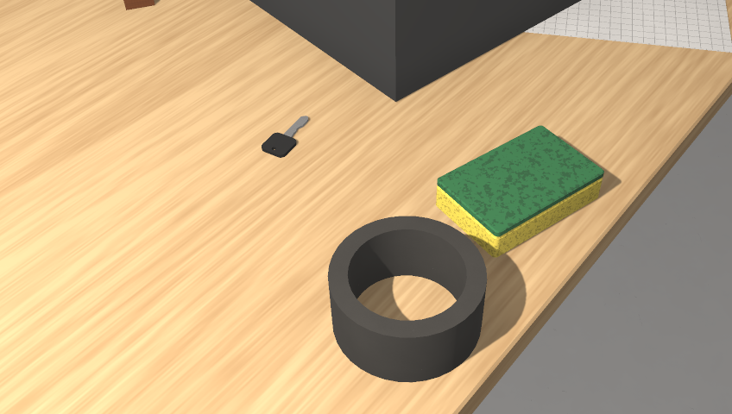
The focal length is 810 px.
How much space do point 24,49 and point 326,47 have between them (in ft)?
0.98

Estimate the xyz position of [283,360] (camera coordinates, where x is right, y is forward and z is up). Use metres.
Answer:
(-0.054, 0.531, -0.100)

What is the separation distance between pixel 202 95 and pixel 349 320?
0.33m

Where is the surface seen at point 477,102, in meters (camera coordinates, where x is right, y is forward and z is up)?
(0.099, 0.717, 0.093)

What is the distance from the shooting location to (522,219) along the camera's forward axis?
0.57 metres

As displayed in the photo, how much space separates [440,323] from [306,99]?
12.08 inches

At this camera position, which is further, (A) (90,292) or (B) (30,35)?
(B) (30,35)

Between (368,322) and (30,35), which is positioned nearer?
(368,322)

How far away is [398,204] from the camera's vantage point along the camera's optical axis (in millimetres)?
629

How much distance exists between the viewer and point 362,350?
0.51m

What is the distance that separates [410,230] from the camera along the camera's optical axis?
545 millimetres

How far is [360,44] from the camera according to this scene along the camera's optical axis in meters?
0.72

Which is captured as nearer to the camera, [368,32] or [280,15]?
[368,32]

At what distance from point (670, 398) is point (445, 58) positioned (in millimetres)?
837

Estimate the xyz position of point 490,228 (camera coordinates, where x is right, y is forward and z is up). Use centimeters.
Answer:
(8.8, 57.0, -1.5)

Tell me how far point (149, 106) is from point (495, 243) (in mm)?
344

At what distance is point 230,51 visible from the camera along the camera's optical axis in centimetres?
78.4

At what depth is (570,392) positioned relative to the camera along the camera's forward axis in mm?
1318

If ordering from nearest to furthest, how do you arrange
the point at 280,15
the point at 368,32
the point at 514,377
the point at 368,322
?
the point at 368,322 < the point at 368,32 < the point at 280,15 < the point at 514,377

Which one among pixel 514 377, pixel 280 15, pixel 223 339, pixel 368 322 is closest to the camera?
pixel 368 322

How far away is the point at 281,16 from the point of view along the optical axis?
2.653 feet

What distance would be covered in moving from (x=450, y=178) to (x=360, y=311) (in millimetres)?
154

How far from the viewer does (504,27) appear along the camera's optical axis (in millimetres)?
765
